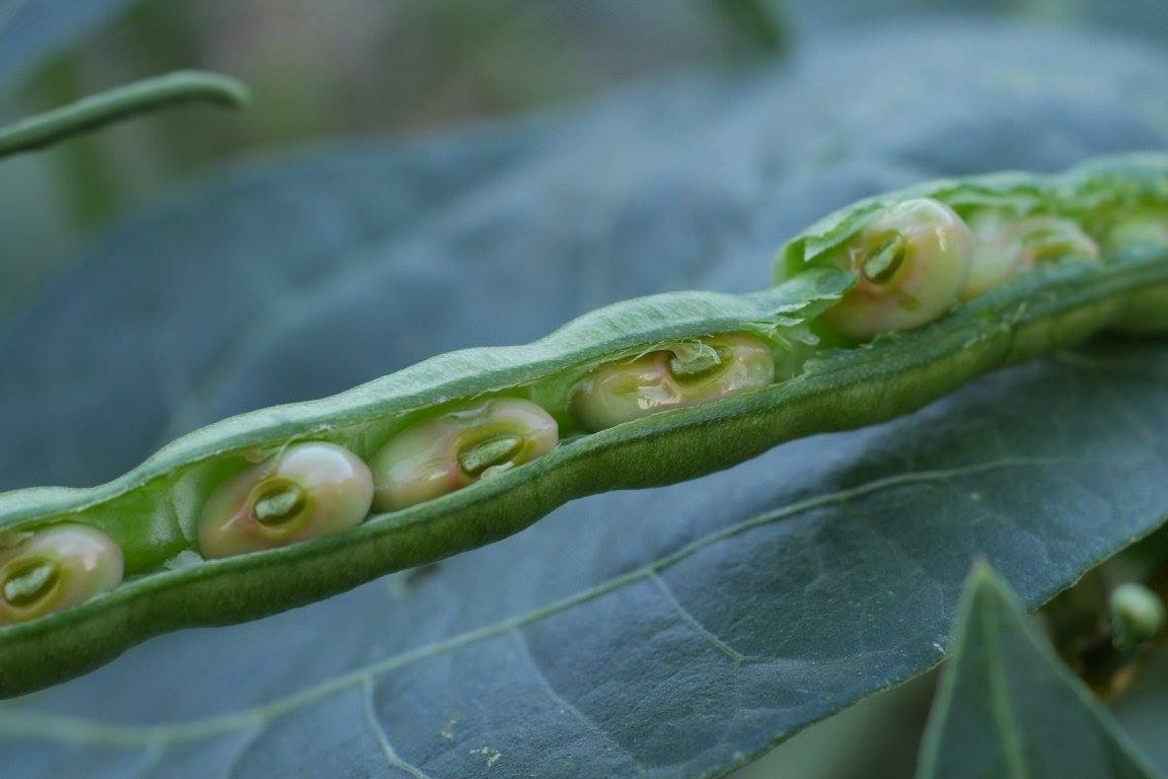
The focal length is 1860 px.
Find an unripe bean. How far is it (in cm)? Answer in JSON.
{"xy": [673, 379], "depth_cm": 10.2}
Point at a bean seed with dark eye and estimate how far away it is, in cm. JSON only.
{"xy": [286, 501], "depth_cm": 9.5}
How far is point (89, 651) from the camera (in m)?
0.09
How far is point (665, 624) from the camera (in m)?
0.11
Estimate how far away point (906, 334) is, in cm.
10.8
